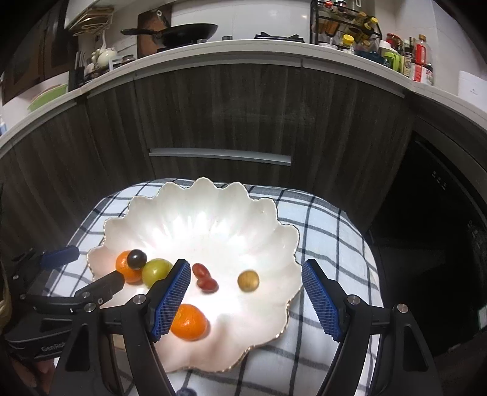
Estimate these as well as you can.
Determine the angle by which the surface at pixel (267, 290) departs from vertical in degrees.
45 deg.

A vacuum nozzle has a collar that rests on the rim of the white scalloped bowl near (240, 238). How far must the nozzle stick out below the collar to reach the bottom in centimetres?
6.2 cm.

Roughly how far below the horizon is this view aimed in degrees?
39 deg.

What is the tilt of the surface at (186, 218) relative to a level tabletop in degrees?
45 deg.

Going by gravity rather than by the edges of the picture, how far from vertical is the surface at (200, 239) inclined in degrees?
85 deg.

